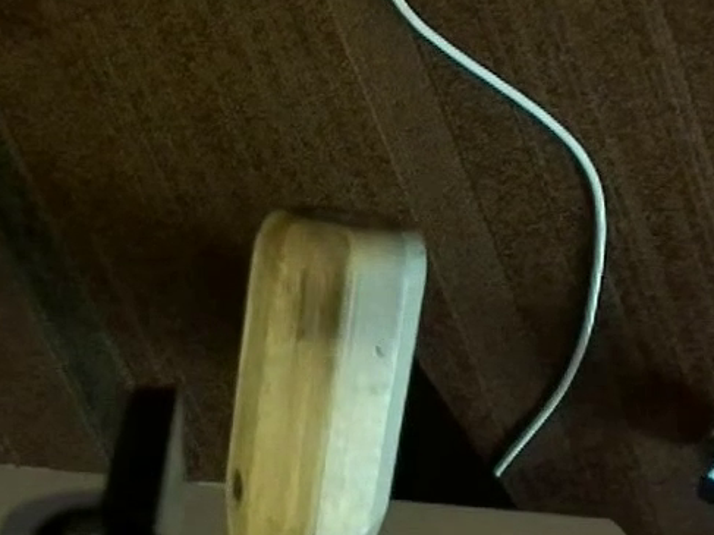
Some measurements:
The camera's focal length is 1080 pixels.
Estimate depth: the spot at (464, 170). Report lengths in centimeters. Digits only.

109.7

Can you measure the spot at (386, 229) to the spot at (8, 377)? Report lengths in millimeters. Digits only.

917

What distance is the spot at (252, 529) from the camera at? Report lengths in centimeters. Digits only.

22.1

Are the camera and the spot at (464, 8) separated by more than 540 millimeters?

yes

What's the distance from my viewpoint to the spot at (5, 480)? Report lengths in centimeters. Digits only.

47.0

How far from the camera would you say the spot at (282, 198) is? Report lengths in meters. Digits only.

1.070

